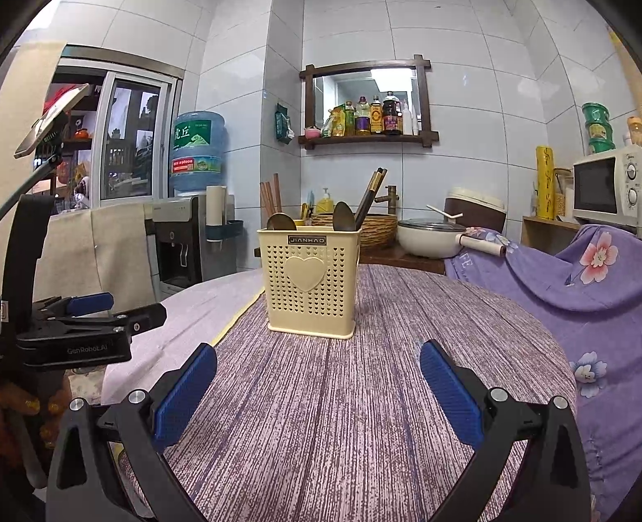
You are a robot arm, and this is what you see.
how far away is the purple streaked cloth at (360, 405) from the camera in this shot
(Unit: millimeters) Roughly 220 mm.
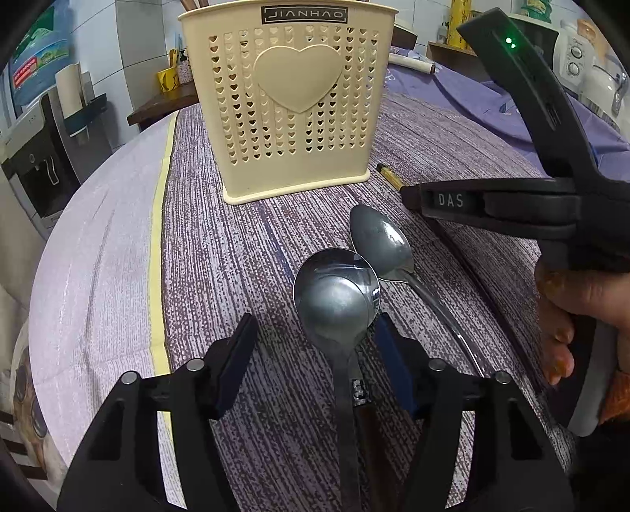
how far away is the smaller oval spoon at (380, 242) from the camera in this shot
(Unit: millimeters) Roughly 140 mm.
